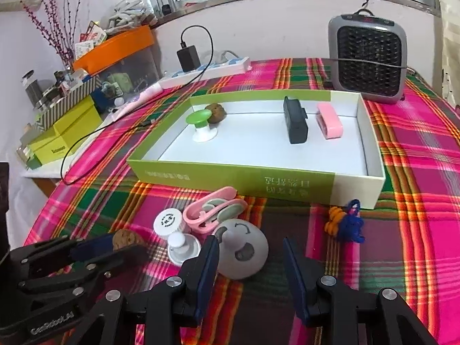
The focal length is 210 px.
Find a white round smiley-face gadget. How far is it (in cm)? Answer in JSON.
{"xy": [241, 252], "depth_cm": 12.5}
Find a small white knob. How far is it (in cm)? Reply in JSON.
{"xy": [181, 248], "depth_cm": 13.2}
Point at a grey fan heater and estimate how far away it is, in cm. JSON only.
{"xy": [368, 59], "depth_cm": 20.8}
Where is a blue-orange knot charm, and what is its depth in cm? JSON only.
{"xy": [346, 220], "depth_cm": 12.6}
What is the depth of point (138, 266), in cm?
13.9
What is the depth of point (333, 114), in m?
0.202
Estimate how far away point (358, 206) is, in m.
0.128
